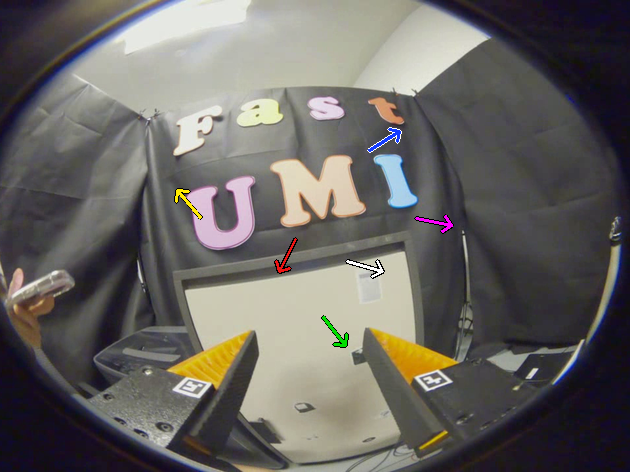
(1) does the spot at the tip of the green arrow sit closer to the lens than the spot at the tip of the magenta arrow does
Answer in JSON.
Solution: {"value": true}
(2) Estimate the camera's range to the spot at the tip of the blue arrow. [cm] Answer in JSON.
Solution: {"value_cm": 97.2}
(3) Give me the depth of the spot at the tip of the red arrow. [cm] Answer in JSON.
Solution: {"value_cm": 28.9}
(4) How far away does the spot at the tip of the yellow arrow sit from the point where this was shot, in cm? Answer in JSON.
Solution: {"value_cm": 79.2}
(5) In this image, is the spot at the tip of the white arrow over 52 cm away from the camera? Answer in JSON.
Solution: {"value": false}
